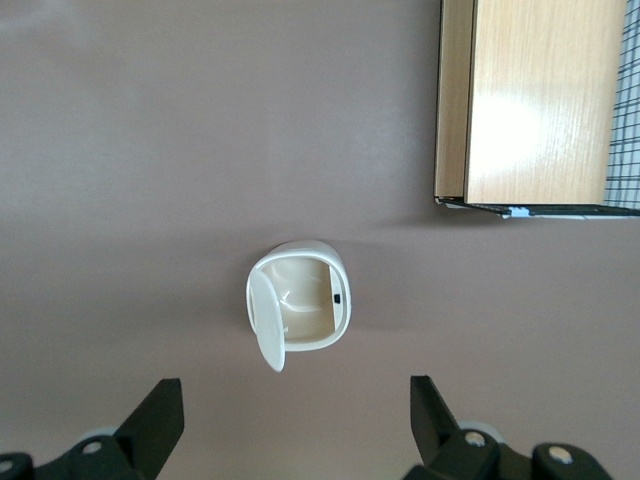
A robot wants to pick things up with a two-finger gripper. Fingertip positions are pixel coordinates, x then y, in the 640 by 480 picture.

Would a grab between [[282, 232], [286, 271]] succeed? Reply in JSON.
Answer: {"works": true}

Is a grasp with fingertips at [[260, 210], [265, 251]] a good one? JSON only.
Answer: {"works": false, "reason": "finger_hits_object"}

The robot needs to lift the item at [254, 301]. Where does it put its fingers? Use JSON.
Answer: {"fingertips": [[324, 292], [358, 296]]}

